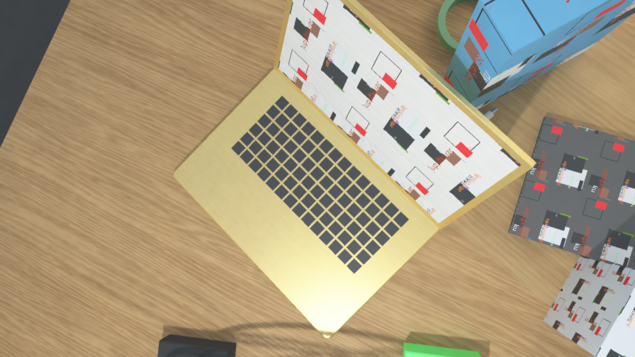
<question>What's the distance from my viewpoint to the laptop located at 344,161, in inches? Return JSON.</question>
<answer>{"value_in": 27.0}</answer>
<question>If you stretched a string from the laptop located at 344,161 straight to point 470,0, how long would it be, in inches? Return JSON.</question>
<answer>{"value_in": 11.8}</answer>
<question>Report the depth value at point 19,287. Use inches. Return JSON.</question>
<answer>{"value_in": 29.8}</answer>
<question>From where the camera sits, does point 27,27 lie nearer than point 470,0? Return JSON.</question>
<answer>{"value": false}</answer>
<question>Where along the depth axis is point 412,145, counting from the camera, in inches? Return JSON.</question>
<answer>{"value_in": 23.1}</answer>
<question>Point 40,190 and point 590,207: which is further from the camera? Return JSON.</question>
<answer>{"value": "point 40,190"}</answer>
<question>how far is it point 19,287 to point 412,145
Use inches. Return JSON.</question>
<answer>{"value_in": 26.1}</answer>
